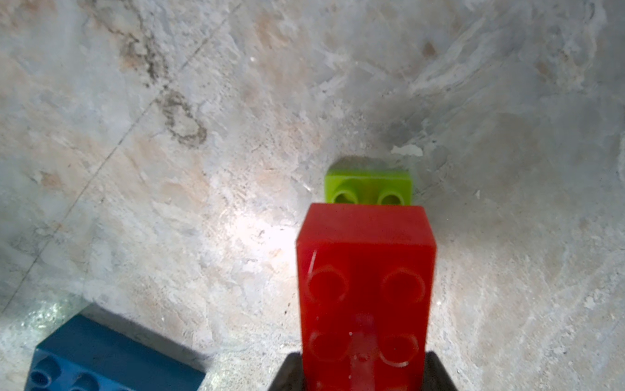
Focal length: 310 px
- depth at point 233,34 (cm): 10.8
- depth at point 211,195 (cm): 12.8
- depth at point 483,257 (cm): 11.9
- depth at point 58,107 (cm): 12.4
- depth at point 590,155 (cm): 10.1
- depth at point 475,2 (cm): 9.4
